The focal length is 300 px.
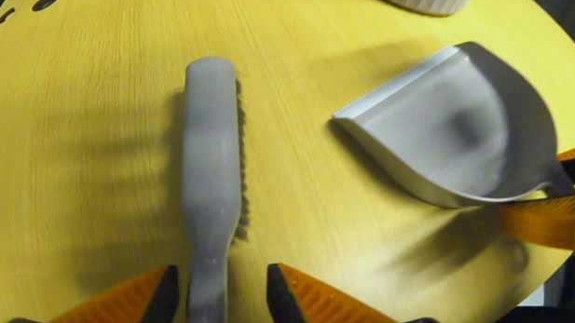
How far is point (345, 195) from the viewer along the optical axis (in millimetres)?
215

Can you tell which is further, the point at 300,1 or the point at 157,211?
the point at 300,1

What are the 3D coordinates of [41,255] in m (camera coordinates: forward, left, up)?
(0.166, 0.187, -0.094)

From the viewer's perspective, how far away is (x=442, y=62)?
0.270m

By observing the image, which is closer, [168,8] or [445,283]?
[445,283]

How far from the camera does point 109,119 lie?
0.730 feet

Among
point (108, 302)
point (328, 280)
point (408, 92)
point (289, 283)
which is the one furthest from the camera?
point (408, 92)

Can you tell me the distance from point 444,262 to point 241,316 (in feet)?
0.506

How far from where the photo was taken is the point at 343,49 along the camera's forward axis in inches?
10.86

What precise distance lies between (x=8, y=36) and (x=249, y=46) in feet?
1.292

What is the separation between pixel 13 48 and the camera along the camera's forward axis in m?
0.254

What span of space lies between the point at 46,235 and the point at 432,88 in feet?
1.240

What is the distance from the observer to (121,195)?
0.645 feet

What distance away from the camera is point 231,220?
0.505ft

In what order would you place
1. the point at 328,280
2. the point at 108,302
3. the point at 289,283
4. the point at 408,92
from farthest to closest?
the point at 408,92, the point at 328,280, the point at 289,283, the point at 108,302

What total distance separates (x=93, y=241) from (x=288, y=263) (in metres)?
0.142

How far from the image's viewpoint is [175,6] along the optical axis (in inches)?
11.52

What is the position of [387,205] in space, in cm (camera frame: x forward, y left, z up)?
(21.4, -7.6, -3.8)

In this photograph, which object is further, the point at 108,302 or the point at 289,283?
the point at 289,283

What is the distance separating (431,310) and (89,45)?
44.3 cm

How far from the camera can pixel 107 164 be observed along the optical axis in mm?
206

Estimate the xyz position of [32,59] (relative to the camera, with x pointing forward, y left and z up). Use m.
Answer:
(0.247, 0.311, 0.142)

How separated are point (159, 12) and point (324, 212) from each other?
0.306 meters
